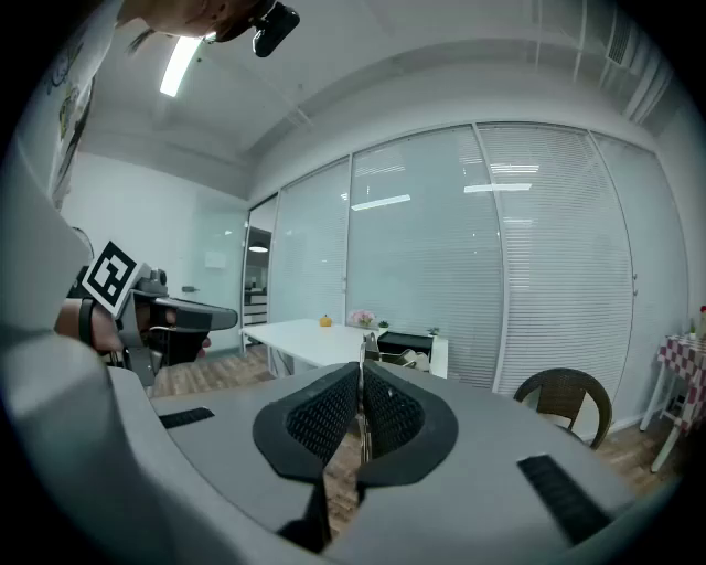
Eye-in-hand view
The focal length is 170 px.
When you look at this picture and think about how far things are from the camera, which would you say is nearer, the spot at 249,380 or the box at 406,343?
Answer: The box at 406,343 is in front.
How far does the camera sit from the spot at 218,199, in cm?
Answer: The depth is 211.1 centimeters.
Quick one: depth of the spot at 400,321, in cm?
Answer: It's roughly 105.8 centimeters from the lens.
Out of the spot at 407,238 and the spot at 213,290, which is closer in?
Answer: The spot at 407,238 is nearer.
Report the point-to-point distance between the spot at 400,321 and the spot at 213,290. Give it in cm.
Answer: My estimate is 264.7 centimeters.
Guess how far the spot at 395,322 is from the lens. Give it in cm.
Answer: The spot at 395,322 sits about 107.6 centimeters away.
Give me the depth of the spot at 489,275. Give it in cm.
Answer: Approximately 80.3 centimeters.
